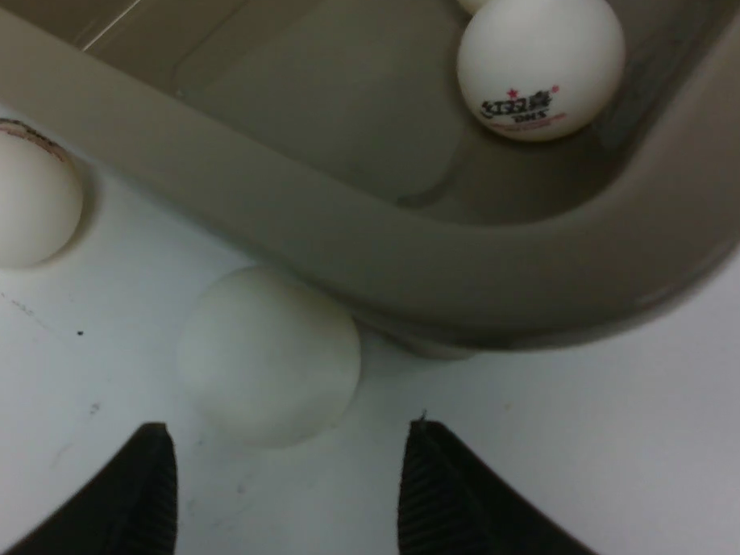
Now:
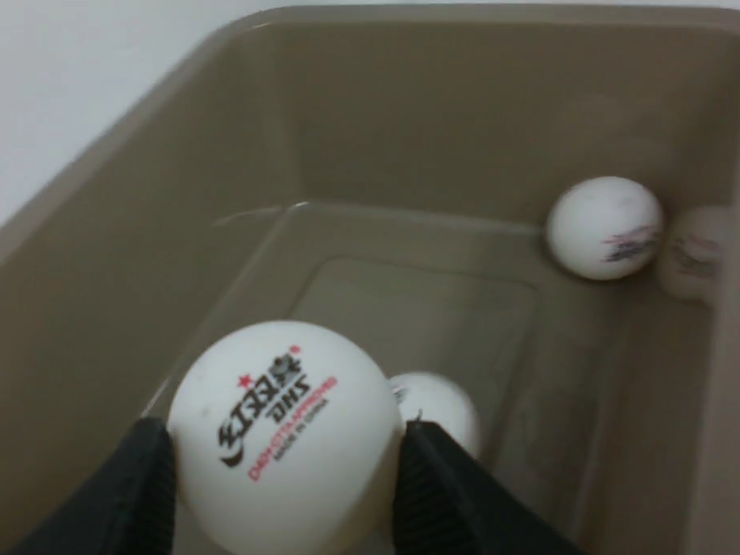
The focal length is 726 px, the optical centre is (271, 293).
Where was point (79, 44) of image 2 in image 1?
out of view
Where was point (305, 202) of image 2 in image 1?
out of view
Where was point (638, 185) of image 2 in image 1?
out of view
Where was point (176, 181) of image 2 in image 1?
out of view
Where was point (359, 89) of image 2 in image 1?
out of view
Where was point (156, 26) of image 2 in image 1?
out of view
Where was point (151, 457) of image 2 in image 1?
on the gripper
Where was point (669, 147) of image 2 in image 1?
out of view
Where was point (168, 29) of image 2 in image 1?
out of view
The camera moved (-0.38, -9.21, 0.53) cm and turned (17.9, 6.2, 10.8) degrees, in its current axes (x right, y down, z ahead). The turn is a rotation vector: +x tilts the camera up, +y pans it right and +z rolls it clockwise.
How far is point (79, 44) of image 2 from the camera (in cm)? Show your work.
Same point in image 1: out of view, so can't triangulate
Depth by eye: about 27.1 cm
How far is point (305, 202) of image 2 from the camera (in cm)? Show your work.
Same point in image 1: out of view, so can't triangulate
Depth by eye: about 38.1 cm
